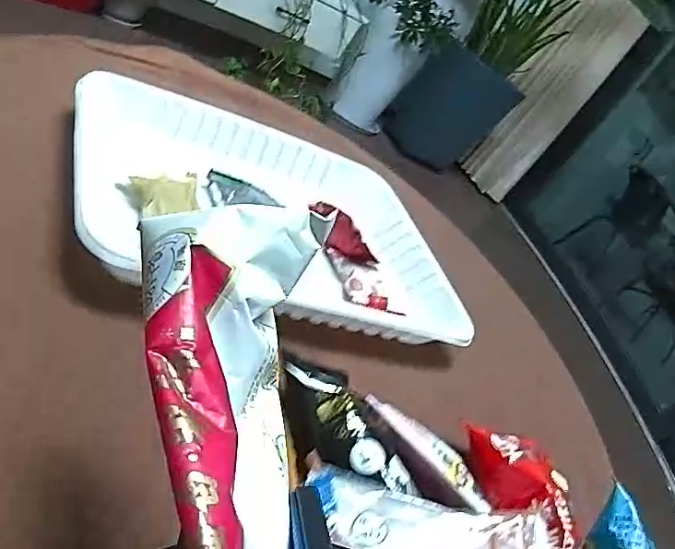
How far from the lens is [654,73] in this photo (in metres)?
2.76

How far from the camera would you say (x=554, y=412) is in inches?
22.58

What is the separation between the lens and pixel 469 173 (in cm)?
316.2

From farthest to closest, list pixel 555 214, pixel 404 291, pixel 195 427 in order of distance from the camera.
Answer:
pixel 555 214 → pixel 404 291 → pixel 195 427

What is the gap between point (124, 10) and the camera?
213.9cm

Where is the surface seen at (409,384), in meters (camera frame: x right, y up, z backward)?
(0.058, -0.086, -0.446)

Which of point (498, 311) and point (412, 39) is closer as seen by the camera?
point (498, 311)

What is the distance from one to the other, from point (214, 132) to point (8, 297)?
0.26 meters

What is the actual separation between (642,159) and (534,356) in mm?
2771

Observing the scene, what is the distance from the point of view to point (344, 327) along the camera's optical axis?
1.379 feet

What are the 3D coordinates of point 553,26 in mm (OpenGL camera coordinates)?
(1120, 1280, -2562)

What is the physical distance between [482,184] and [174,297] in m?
3.23

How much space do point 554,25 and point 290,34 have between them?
1.34m

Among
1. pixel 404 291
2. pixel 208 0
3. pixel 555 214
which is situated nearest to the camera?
pixel 404 291

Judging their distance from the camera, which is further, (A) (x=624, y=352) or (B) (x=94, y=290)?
(A) (x=624, y=352)

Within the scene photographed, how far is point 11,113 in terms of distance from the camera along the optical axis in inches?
15.86

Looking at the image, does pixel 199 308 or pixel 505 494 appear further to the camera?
pixel 505 494

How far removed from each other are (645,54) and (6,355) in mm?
3438

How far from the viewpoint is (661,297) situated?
2686mm

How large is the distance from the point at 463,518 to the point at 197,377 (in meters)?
0.21

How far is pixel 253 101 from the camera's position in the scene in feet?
2.16

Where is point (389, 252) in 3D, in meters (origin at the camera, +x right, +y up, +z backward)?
(0.053, 0.023, -0.574)

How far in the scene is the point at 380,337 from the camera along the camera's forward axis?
467 millimetres
